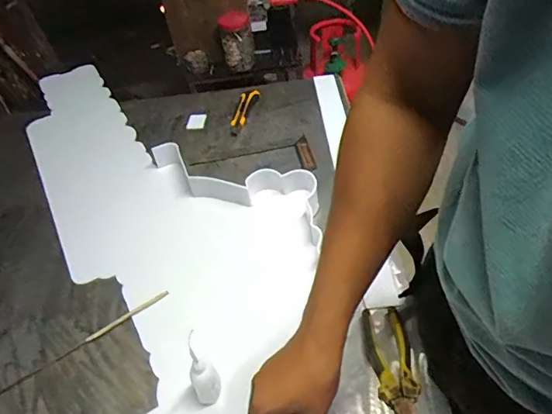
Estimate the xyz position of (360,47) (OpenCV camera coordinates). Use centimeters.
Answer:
(36.8, -69.0, 194.2)

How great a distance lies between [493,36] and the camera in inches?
9.79

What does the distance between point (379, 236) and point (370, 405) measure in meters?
0.282

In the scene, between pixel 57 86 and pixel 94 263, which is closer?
pixel 94 263

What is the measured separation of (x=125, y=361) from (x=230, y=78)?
1.171 metres

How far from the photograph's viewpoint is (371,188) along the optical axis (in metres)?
0.409

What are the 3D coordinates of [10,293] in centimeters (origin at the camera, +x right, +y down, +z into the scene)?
(-45.5, 14.8, 77.6)

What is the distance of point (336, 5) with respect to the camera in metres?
1.880

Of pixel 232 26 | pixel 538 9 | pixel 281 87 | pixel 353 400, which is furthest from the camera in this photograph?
pixel 232 26

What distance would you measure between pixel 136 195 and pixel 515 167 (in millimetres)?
741

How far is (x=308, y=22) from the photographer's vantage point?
185.0 centimetres

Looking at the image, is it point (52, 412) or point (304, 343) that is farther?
point (52, 412)

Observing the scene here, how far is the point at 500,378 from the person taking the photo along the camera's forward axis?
38.0 centimetres

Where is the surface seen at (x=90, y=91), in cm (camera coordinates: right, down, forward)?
(-49.3, -30.8, 120.2)

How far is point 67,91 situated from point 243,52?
0.660m

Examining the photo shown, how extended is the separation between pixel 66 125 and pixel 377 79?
101.5 centimetres

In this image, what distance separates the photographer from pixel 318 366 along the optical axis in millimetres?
430

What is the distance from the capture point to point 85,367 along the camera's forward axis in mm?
650

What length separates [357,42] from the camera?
1.909 meters

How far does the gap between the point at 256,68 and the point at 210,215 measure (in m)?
0.978

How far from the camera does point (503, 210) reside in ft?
0.941

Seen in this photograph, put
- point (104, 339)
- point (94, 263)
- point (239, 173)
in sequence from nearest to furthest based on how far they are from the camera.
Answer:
point (104, 339) → point (94, 263) → point (239, 173)

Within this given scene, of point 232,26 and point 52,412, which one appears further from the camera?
point 232,26
